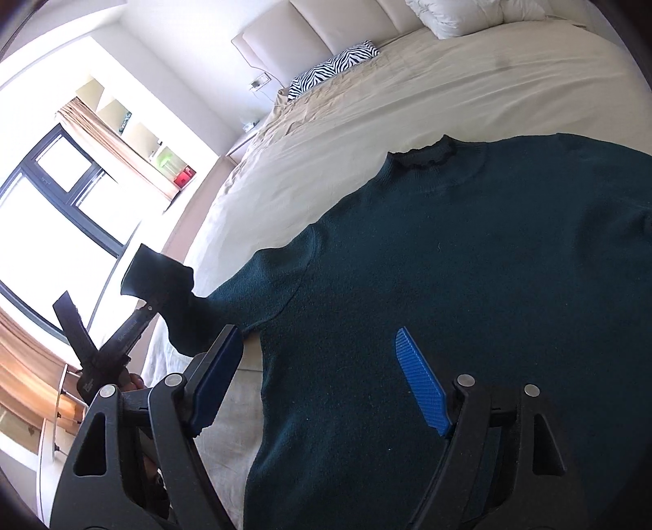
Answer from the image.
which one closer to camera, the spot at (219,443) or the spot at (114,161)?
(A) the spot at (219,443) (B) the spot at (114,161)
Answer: A
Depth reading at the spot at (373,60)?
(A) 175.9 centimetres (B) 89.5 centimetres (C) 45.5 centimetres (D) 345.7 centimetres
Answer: B
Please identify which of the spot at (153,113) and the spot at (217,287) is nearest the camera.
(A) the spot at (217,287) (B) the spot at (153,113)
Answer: A
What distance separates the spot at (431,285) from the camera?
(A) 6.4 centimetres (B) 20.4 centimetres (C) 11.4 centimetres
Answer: B
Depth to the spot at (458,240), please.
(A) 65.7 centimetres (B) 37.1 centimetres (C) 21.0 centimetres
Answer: C
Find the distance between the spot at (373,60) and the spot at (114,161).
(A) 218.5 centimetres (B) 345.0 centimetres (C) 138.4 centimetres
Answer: A
